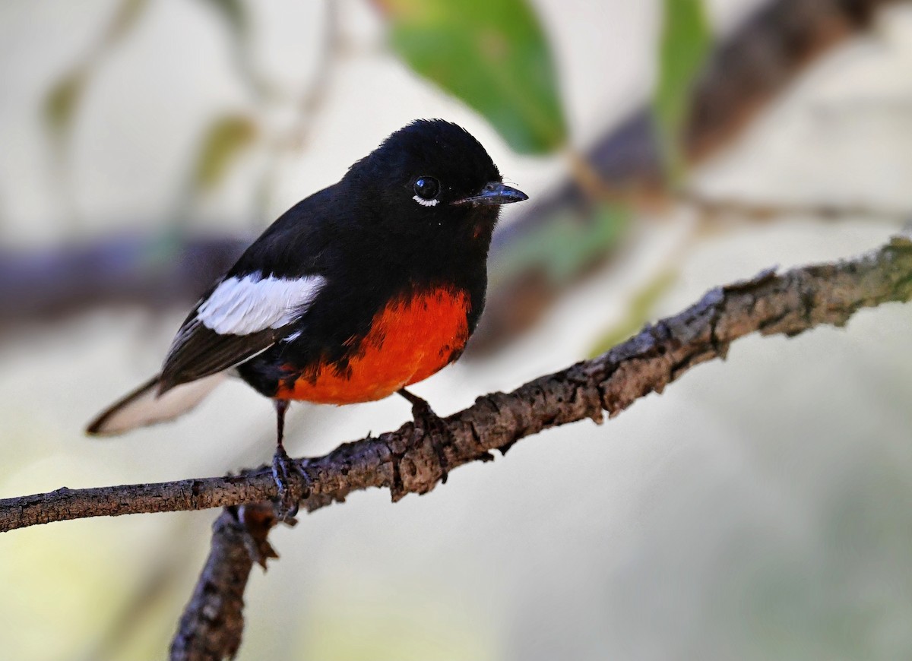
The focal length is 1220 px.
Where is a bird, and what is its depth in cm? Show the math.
Pixel: (345, 291)
Edge pixels: (90, 433), (498, 174)
Span in the image = sqrt((498 - 90)^2 + (433 - 174)^2) = 483 px
Real span ≈ 11.5 cm
Depth = focal length * real span / span in the image = 1220 * 11.5 / 483 = 29.0 cm
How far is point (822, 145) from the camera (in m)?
0.409
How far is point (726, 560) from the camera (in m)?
0.391
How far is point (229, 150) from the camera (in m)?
0.413
